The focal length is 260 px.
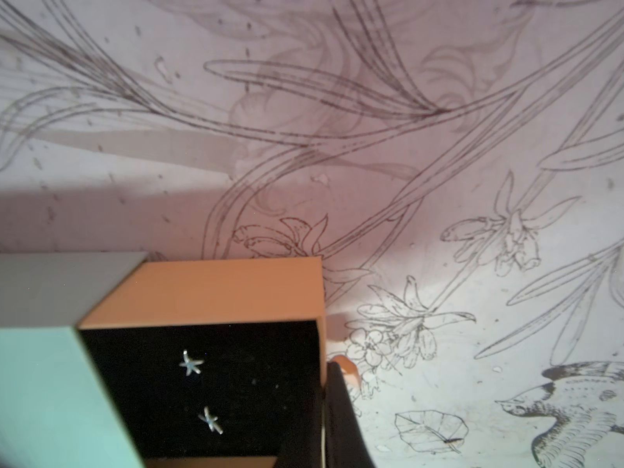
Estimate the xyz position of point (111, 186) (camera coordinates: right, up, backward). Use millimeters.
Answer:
(-69, 15, -93)

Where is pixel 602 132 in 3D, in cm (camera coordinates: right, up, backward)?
(9.2, 3.0, -7.9)

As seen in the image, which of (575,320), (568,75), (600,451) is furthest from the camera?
(600,451)

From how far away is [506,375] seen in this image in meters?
0.122

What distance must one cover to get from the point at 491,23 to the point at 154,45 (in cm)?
9.4

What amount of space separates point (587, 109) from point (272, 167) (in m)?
0.099

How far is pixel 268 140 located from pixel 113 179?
55 mm

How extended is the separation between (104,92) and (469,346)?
0.163m

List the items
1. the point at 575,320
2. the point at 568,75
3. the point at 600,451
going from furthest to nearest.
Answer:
the point at 600,451, the point at 575,320, the point at 568,75

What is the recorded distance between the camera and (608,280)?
0.100 metres

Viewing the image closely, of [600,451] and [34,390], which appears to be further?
[600,451]

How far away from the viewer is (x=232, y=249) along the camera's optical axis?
101 mm

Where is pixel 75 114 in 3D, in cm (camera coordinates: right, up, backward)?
(-7.3, 3.4, -8.4)

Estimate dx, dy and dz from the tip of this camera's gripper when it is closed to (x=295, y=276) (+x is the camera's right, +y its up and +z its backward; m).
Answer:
(-0.010, 0.036, 0.008)

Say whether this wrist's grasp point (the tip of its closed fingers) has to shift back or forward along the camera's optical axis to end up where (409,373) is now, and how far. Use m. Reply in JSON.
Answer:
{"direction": "forward", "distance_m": 0.028}

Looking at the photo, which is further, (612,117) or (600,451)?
(600,451)

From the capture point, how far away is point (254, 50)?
0.075 meters

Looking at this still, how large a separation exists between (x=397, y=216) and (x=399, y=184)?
1.1 cm

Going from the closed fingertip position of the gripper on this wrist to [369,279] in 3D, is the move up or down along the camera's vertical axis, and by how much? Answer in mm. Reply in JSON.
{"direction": "up", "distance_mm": 32}

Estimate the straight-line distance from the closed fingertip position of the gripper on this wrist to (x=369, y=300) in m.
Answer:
0.033

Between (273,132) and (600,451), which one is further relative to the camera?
(600,451)

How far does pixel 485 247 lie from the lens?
96mm

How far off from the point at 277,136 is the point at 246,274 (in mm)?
43

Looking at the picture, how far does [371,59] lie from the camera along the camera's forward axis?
0.074 meters

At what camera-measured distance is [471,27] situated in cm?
7.0

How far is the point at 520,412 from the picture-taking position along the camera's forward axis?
0.435 ft

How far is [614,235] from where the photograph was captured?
92mm
